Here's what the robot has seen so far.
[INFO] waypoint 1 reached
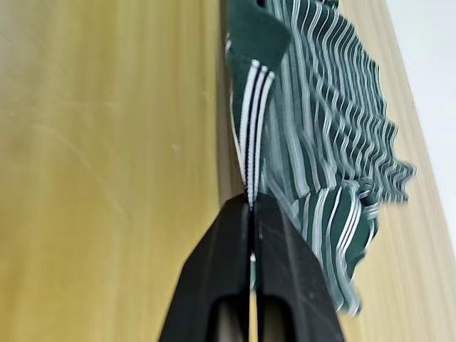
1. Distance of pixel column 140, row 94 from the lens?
126 mm or so.
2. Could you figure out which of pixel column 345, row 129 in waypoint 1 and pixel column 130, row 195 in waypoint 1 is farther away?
Pixel column 345, row 129 in waypoint 1 is more distant.
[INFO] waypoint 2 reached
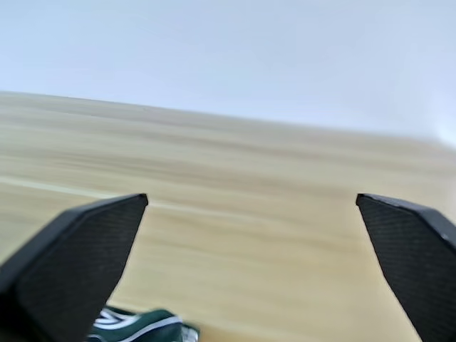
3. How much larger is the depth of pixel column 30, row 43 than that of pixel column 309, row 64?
by 86 mm
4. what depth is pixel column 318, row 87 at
Maybe 536 mm.
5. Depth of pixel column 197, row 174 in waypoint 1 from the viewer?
Maybe 138 mm.
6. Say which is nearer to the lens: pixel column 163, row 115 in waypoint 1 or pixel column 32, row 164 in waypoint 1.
Pixel column 32, row 164 in waypoint 1.
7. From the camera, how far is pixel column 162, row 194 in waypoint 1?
Estimated at 123 mm.
